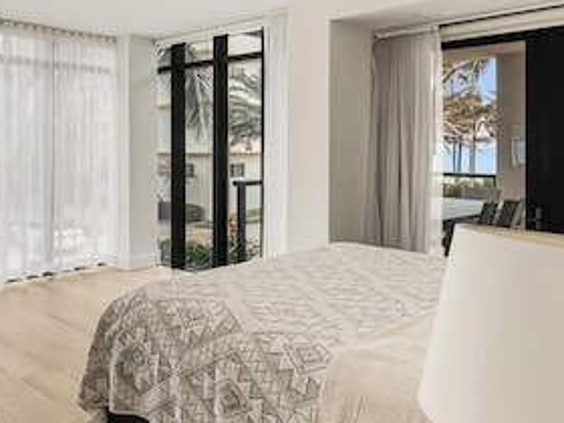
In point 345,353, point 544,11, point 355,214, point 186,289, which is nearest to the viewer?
point 345,353

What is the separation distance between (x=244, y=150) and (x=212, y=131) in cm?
40

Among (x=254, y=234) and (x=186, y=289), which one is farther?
(x=254, y=234)

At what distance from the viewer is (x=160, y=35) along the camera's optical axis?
5803 millimetres

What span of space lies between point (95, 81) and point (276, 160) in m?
2.21

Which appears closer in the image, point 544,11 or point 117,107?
point 544,11

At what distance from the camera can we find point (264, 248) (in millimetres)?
5249

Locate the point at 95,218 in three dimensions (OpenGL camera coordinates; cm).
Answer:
(-200, -7, -582)

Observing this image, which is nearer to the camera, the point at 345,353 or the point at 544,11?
the point at 345,353

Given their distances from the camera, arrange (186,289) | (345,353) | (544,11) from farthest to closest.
(544,11), (186,289), (345,353)

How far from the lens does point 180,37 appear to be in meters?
5.81

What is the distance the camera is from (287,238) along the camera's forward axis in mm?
4363

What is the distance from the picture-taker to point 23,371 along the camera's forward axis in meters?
3.29

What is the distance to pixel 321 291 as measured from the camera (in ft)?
8.01

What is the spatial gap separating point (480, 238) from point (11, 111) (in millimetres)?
5021

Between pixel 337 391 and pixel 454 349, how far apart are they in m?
0.88

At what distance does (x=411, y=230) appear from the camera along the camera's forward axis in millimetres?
4305

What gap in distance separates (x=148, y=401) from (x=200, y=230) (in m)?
3.88

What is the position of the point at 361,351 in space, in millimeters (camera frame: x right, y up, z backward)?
(206, -386, -1724)

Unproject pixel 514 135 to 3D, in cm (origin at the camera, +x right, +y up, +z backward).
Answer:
(149, 52, -404)

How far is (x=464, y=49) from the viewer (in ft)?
13.6

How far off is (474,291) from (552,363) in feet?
0.40

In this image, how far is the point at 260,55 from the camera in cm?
522
